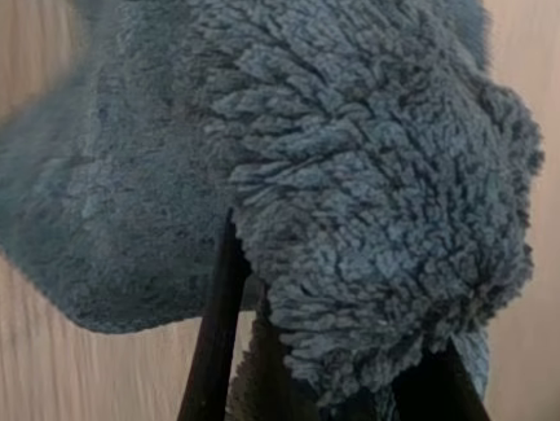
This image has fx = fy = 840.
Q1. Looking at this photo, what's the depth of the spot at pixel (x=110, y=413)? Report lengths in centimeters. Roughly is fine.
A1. Close to 46 centimeters.

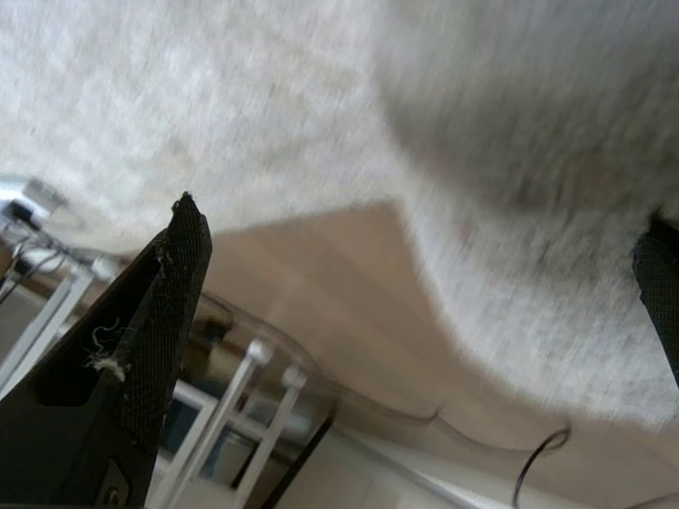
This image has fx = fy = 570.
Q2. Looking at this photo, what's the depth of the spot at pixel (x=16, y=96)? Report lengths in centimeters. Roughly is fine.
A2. Close to 54 centimeters.

